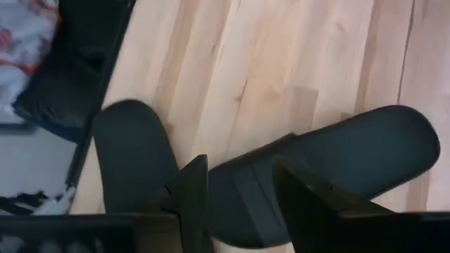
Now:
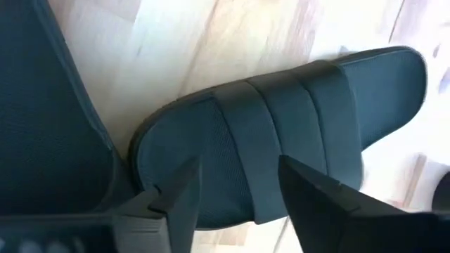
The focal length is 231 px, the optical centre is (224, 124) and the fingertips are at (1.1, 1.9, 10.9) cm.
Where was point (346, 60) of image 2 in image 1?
[339, 124]
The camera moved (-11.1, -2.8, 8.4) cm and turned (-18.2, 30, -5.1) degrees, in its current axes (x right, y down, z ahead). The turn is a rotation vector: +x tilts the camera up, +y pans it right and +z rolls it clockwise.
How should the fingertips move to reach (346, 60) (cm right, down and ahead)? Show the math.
Same point in image 1: (339, 124)
Lens distortion: small
With the camera's turn undone = (339, 124) rotated by (18.2, -30, 5.1) degrees = (214, 55)
Shift in x = 214 - 346 = -132 px
Pixels from centre = 214 - 224 = -10 px
Depth = (focal length * move right - pixels from centre * move ahead) / shift = (231 * (-11.1) - (-10) * 8.4) / (-132) = (-2564.1 - (-84)) / (-132) = -2480.1 / (-132) = 18.8 cm
Right of the camera ≈ 10.1 cm
Down from the camera ≈ -5.2 cm
Offset = (right, down, depth) - fingertips = (10.1, -5.2, 18.8) - (1.1, 1.9, 10.9) = (9.0, -7.1, 7.9) cm
If I closed now, would that point be between the fingertips? no
